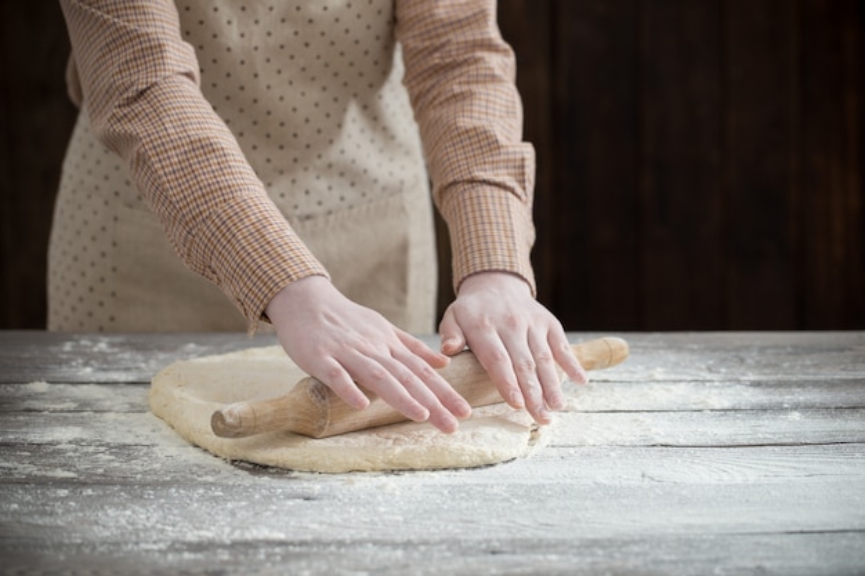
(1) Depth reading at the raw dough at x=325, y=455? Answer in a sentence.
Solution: The raw dough at x=325, y=455 sits 4.0 ft from the camera.
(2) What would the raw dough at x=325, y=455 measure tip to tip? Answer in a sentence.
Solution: The longest visible dimension of the raw dough at x=325, y=455 is 1.0 ft.
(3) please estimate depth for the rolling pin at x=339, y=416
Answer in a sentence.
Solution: The image puts the rolling pin at x=339, y=416 at a depth of 4.1 ft.
